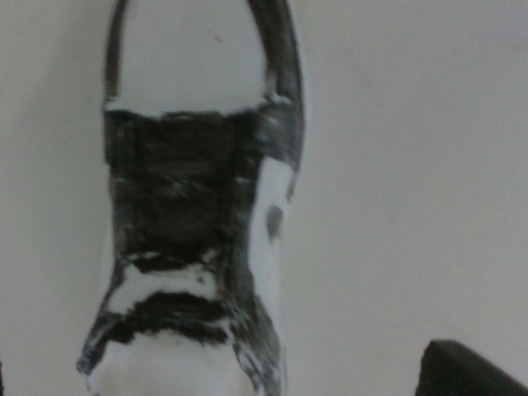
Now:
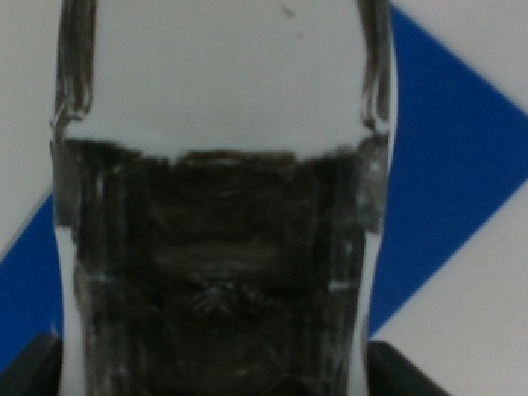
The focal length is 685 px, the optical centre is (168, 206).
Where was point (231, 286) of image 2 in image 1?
moved
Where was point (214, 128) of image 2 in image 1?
moved
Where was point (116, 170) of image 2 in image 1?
moved
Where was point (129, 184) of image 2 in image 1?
moved
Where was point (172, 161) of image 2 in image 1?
moved
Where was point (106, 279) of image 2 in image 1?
moved
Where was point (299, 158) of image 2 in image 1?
moved
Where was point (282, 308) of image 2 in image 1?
moved
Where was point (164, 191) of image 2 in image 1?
moved
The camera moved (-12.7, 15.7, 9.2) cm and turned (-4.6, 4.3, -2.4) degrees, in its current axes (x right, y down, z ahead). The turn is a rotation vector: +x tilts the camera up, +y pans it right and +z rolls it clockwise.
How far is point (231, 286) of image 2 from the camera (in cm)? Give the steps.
Same point in image 1: it moved, so can't triangulate
Depth ≈ 8.8 cm
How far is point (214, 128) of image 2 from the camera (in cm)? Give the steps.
Same point in image 1: it moved, so can't triangulate
Depth ≈ 8.8 cm
